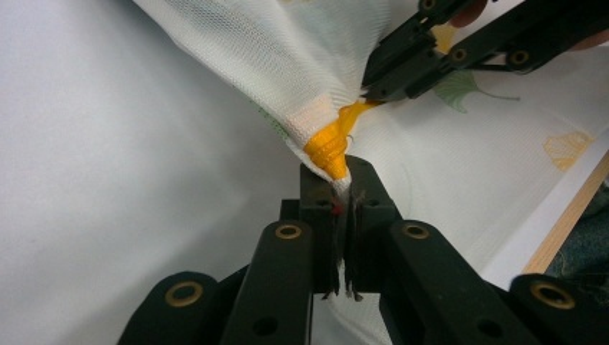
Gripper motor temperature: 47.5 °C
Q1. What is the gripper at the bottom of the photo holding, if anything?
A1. The edge of a white mesh fabric

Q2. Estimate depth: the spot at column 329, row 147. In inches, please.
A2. 3.7 inches.

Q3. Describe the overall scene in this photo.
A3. Two black jointed grippers are working on a piece of white mesh fabric with an orange-yellow strip at its edge. The fabric has leaf-like designs in green and yellow, and it lies over a plain white surface. A light wooden-looking edge runs along the right side.

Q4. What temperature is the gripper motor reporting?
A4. The gripper motor is reporting 47.5 °C.

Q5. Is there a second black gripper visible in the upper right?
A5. Yes, there is.

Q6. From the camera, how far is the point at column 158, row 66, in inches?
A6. Estimated at 5.9 inches.

